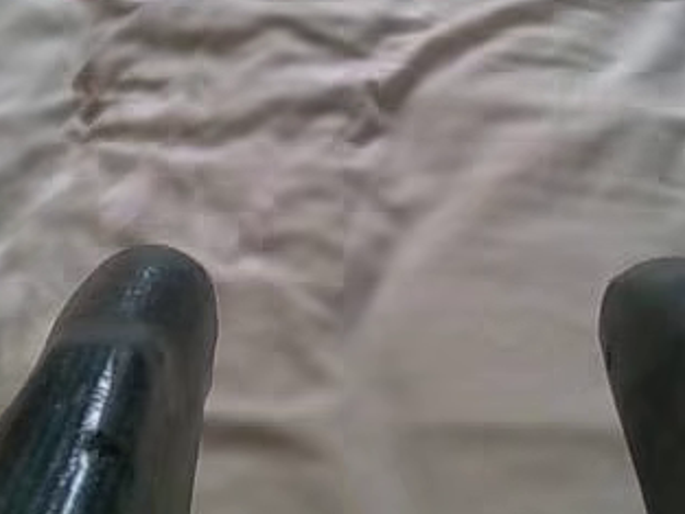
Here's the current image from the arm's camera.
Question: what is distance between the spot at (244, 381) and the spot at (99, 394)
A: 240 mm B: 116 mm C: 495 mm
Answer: A: 240 mm

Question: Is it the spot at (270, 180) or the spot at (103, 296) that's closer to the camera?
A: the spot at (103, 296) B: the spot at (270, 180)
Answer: A: the spot at (103, 296)

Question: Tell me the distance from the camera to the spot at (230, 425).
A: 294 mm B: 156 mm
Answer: A: 294 mm

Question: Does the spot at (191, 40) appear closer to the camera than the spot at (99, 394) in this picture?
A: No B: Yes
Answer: A: No

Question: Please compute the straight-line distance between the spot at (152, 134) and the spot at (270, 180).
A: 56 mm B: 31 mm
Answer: A: 56 mm

